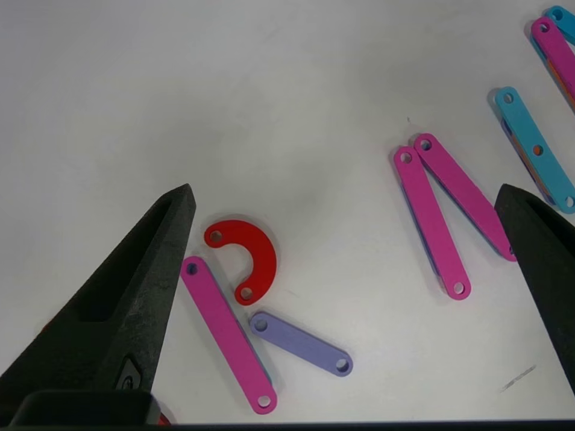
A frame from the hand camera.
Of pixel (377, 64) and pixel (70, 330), pixel (70, 330) is higher.
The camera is 31.3 cm above the work surface.
